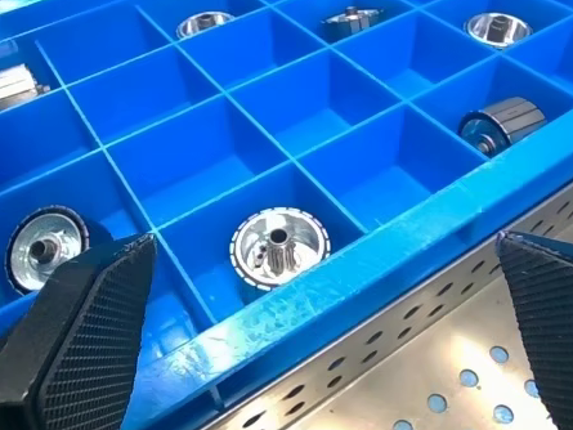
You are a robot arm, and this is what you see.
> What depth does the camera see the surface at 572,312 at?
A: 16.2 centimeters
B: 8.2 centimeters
B: 8.2 centimeters
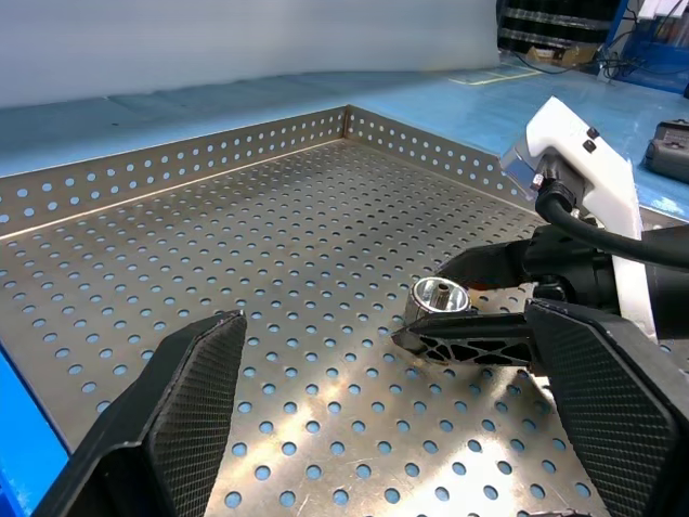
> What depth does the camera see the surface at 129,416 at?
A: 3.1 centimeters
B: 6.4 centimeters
B: 6.4 centimeters
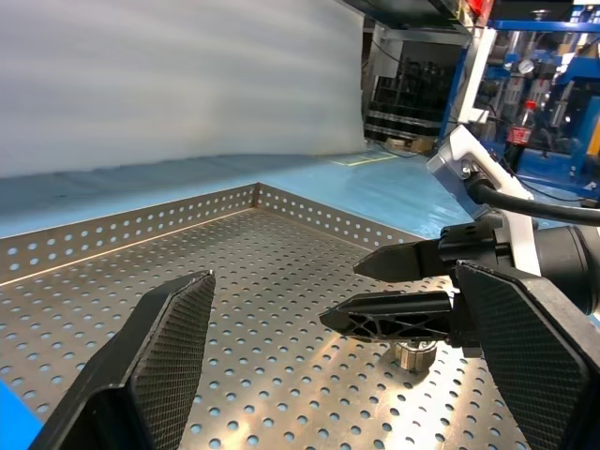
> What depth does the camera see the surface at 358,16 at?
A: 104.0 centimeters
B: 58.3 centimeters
A: 104.0 centimeters
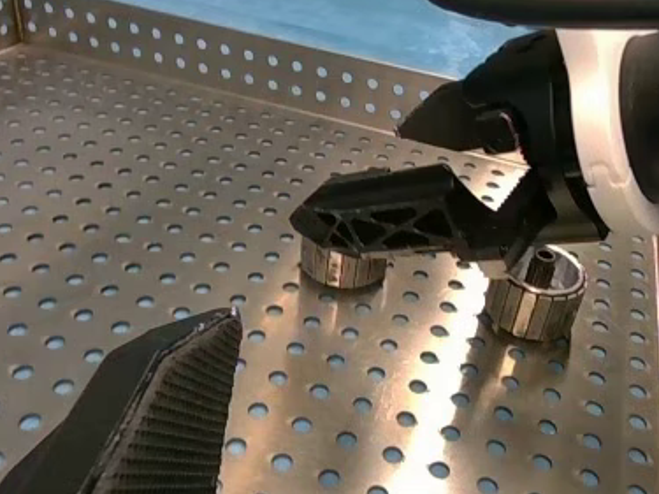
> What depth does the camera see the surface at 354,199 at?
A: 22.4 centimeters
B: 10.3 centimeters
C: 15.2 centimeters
A: 22.4 centimeters
